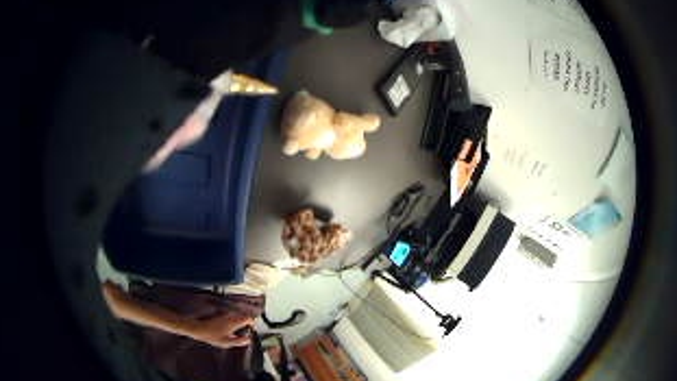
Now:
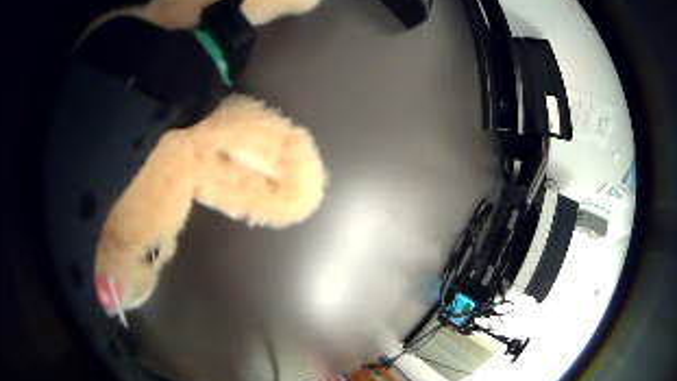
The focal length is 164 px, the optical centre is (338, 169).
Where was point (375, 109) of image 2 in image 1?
[374, 140]
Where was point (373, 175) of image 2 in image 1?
[369, 155]
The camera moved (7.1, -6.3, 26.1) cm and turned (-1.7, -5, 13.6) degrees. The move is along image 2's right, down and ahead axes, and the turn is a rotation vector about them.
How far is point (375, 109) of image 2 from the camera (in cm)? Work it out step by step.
Same point in image 1: (374, 140)
Lens distortion: small
With the camera's turn undone = (374, 140) rotated by (1.7, 5, -13.6) degrees = (381, 125)
Shift in y = 125 − 109 = 16 px
Pixels from centre = 125 − 169 = -44 px
Depth = (focal length × move down − pixels from centre × move ahead) / shift = (164 × (-6.3) − (-44) × 26.1) / 16 = (-1033.2 − (-1148.4)) / 16 = 115.2 / 16 = 7.2 cm
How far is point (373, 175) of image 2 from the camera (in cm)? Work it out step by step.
Same point in image 1: (369, 155)
Lens distortion: small
With the camera's turn undone = (369, 155) rotated by (1.7, 5, -13.6) degrees = (379, 141)
Shift in y = 141 − 175 = -34 px
Pixels from centre = 141 − 169 = -28 px
Depth = (focal length × move down − pixels from centre × move ahead) / shift = (164 × (-6.3) − (-28) × 26.1) / (-34) = (-1033.2 − (-730.8)) / (-34) = -302.4 / (-34) = 8.9 cm
